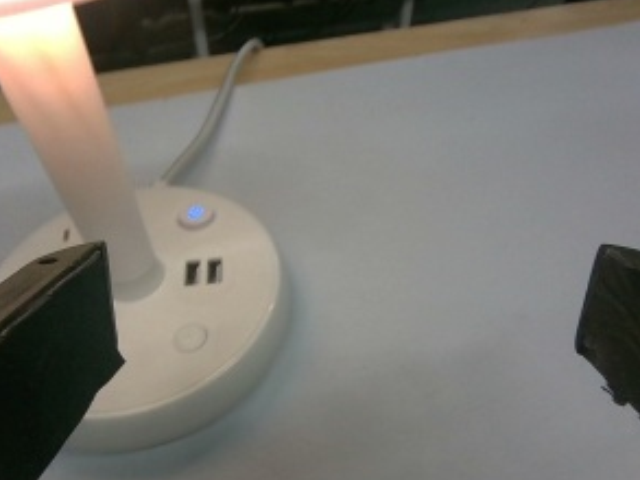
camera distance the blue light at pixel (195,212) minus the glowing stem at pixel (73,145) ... 7.9 cm.
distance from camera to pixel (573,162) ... 29.0 cm.
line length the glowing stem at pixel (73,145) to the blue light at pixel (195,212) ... 8.1 cm.
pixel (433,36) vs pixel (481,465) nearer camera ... Pixel (481,465).
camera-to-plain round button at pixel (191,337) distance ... 16.5 cm.
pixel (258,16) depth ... 164.8 cm.
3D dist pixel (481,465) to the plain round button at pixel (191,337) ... 11.1 cm.
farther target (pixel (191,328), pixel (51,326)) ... Pixel (191,328).
